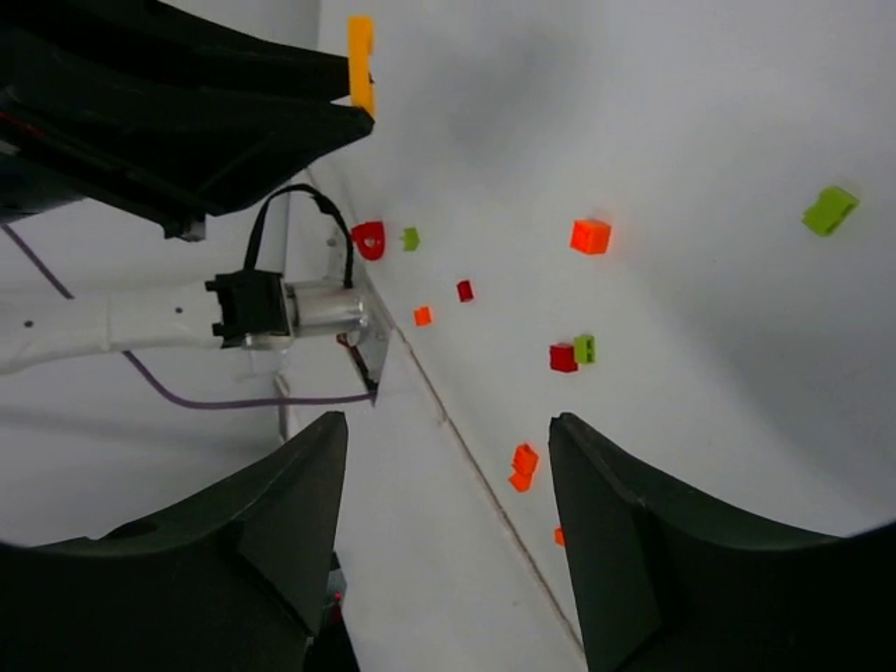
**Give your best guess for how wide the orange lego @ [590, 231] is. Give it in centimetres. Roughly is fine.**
2

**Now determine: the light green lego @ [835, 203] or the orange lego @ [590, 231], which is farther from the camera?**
orange lego

